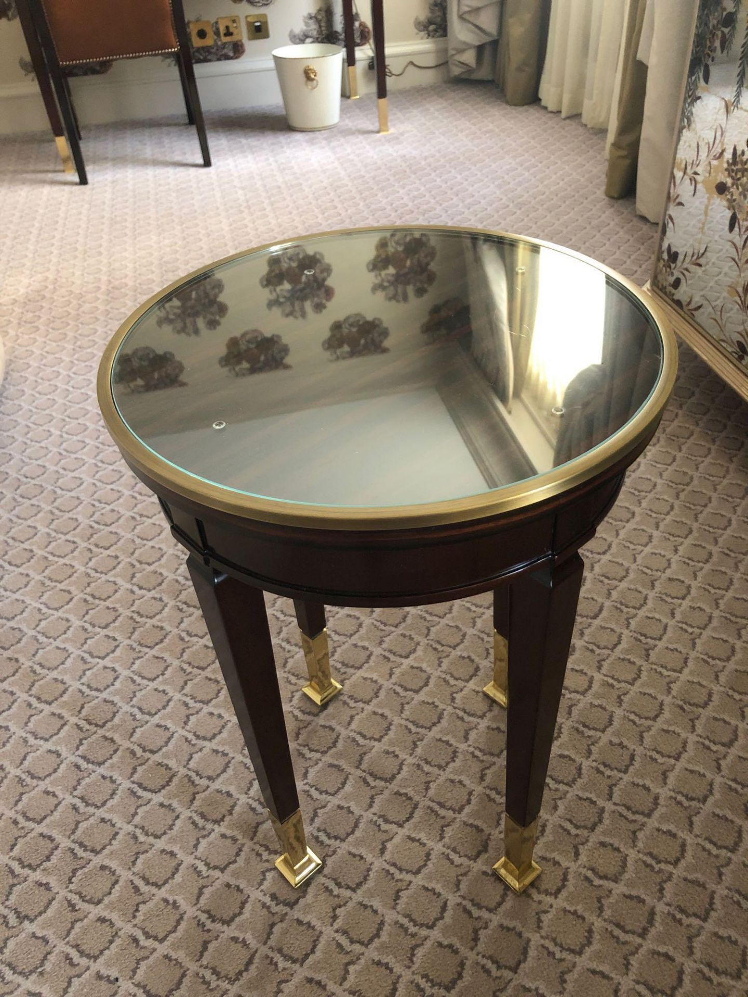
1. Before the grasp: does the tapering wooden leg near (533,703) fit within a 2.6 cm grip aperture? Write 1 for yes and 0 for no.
0
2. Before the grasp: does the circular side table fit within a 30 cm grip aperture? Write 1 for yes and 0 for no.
0
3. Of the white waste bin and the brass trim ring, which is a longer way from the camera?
The white waste bin
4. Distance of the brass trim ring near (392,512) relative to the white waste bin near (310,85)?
291.2 cm
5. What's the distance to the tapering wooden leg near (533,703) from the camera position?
121.9 cm
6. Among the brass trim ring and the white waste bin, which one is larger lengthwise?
The brass trim ring
